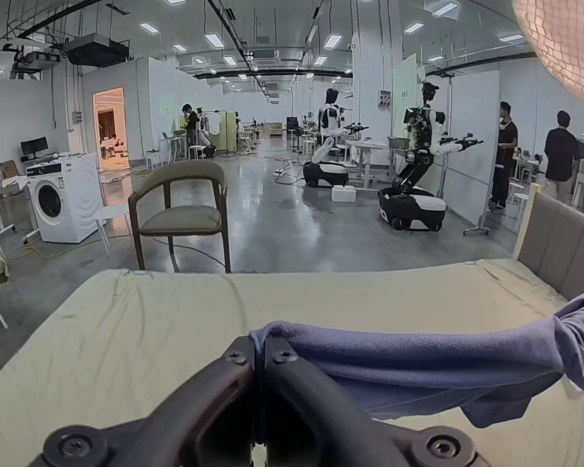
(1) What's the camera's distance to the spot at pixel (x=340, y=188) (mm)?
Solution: ~3452 millimeters
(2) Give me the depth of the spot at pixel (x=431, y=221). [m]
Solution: ~2.542 meters
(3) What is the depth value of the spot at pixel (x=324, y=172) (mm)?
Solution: ~3893 millimeters
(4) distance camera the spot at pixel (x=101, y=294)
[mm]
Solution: ~762 millimeters
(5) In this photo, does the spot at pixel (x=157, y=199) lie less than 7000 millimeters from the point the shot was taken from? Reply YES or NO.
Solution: YES
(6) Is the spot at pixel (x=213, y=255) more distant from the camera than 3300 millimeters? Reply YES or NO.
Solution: NO
